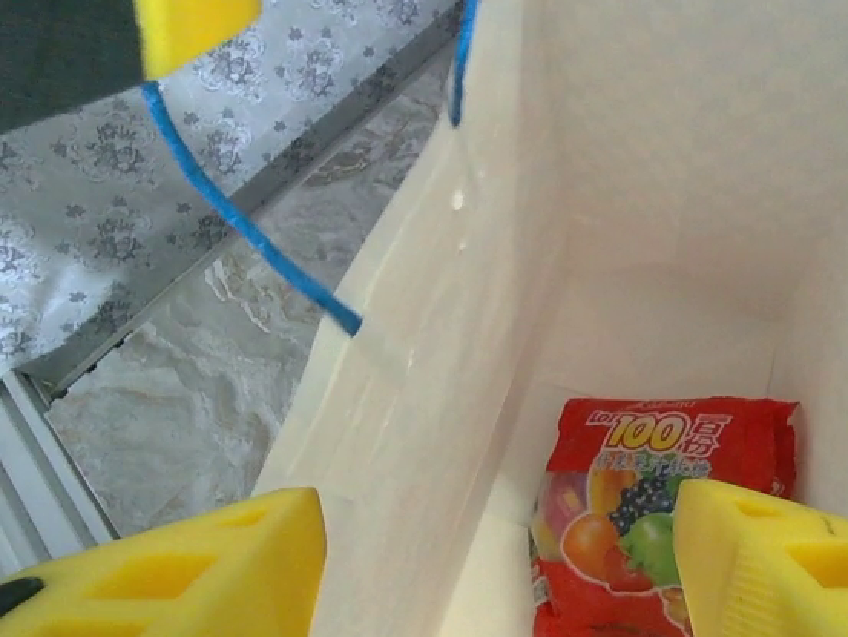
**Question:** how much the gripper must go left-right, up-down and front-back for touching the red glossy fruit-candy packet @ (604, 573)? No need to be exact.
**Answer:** 6cm to the right, 18cm down and 14cm forward

